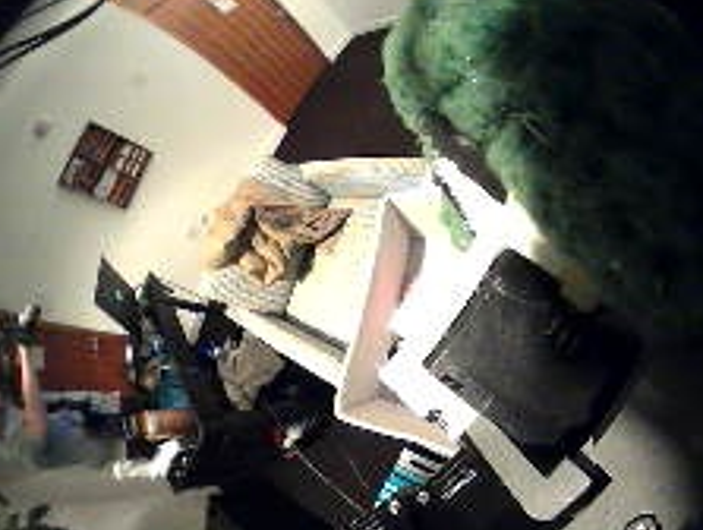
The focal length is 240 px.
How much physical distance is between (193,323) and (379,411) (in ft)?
8.232

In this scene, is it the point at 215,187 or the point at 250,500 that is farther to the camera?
the point at 215,187

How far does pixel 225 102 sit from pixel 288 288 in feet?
7.429

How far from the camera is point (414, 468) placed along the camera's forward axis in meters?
0.361

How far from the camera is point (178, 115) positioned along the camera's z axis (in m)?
1.693

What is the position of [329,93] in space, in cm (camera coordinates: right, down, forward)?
(-23.7, -201.2, 244.4)

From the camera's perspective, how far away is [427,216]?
388mm

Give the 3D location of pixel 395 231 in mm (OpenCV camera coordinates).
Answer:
(74, -57, 398)

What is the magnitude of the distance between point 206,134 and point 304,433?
2.674m

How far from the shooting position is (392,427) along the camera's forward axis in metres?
0.254

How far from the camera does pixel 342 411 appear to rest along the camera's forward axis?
0.279 metres

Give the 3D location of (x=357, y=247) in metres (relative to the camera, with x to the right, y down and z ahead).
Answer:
(0.026, -0.073, 0.985)

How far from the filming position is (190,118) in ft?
5.910

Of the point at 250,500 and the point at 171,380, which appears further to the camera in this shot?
the point at 250,500

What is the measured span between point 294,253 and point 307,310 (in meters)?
0.259

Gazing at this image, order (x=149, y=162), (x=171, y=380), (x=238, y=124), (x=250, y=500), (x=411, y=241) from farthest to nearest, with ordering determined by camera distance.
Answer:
(x=238, y=124)
(x=149, y=162)
(x=250, y=500)
(x=171, y=380)
(x=411, y=241)

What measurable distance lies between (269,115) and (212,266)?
7.987ft

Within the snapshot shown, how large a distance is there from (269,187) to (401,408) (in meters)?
0.931

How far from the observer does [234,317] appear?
3.263 ft

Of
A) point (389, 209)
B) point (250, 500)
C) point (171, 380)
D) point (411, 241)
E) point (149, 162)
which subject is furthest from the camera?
point (149, 162)

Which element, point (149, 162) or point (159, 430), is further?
point (149, 162)

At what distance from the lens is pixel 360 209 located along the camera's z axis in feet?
3.433

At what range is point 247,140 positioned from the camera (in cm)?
233.4
